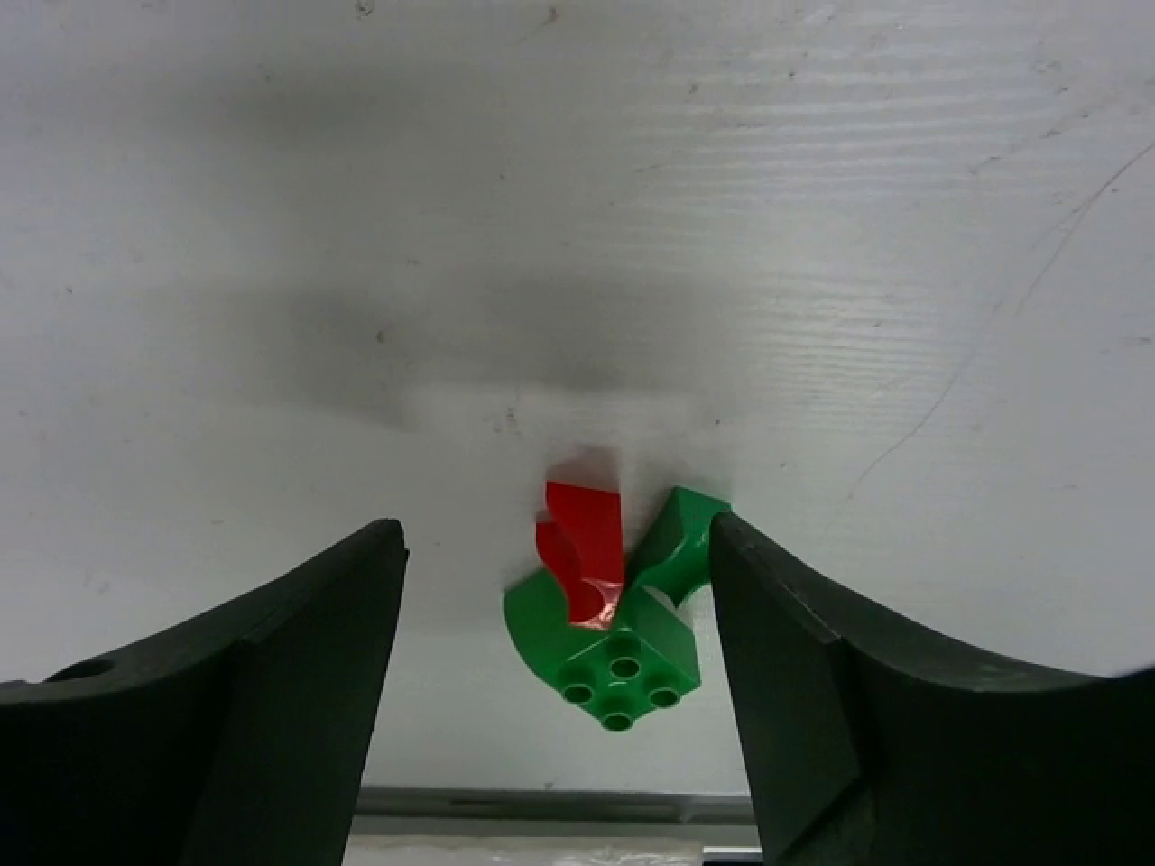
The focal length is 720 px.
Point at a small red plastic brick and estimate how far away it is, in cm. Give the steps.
Position in the image: (582, 538)
Opposite edges: (581, 486), (581, 625)
Size in pixels = 625 - 486 = 139 px
Real size ≈ 3.3 cm
Depth = focal length × real size / size in pixels = 720 × 3.3 / 139 = 17.1 cm
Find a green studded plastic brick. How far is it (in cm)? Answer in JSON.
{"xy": [618, 659], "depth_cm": 17.9}
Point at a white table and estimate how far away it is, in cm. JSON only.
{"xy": [813, 217], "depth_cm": 14.1}
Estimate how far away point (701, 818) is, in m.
0.27
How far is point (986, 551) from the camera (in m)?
0.19
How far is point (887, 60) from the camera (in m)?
0.12
